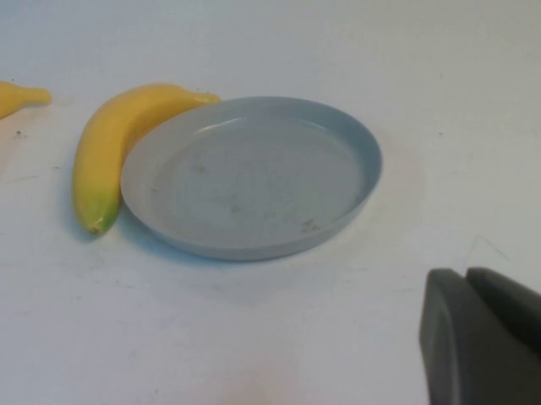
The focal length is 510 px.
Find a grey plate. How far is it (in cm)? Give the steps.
Pixel: (254, 176)
Edges: (122, 179), (378, 179)
Size in pixels = 378 - 122 = 256 px
True size ≈ 17.7 cm
Distance from the camera = focal length × true size / size in pixels = 510 × 17.7 / 256 = 35.3 cm
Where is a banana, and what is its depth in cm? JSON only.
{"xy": [109, 144], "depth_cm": 36.9}
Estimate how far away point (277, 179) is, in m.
0.368
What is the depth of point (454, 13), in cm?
61.0
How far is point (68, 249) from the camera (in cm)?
32.7
